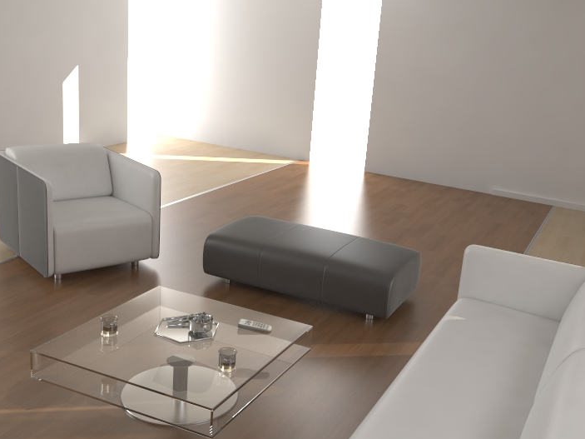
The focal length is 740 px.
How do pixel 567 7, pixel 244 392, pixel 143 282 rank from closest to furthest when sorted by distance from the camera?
1. pixel 244 392
2. pixel 143 282
3. pixel 567 7

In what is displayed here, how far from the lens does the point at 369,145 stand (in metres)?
8.41

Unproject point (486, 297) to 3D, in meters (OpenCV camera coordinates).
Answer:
(1.03, 0.42, 3.86)

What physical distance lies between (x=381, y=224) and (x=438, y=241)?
59 centimetres

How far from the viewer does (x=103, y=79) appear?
8.46 meters

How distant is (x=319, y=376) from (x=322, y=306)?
917 mm

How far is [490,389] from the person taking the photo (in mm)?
2945

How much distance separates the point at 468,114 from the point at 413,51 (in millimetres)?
911

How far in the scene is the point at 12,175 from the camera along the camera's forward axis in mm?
4833

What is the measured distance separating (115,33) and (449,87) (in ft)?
12.5

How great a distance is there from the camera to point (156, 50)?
30.8ft

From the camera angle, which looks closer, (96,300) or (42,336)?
(42,336)

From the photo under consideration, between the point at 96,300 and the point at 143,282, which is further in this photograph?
the point at 143,282

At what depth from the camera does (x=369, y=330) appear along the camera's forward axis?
4314 mm

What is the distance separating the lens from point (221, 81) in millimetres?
9079

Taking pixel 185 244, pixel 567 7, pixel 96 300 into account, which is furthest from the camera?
pixel 567 7

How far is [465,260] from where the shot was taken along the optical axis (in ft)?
12.7

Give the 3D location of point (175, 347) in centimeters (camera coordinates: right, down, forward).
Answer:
(-51, 56, 329)

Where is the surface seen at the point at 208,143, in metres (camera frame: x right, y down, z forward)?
(-1.05, -0.95, 9.34)

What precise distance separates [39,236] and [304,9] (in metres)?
4.83

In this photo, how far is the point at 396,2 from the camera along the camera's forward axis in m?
7.91

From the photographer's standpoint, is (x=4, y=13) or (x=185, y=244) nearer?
(x=185, y=244)

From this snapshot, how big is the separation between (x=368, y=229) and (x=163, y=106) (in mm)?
4267
